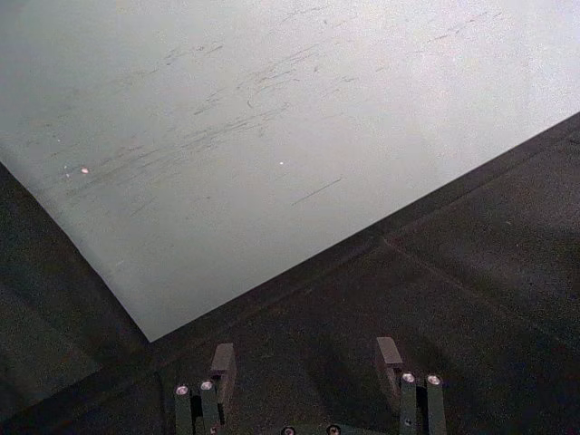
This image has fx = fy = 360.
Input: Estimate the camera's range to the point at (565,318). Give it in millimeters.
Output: 270
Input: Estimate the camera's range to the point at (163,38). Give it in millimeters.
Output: 580
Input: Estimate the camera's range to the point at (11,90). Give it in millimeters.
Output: 533
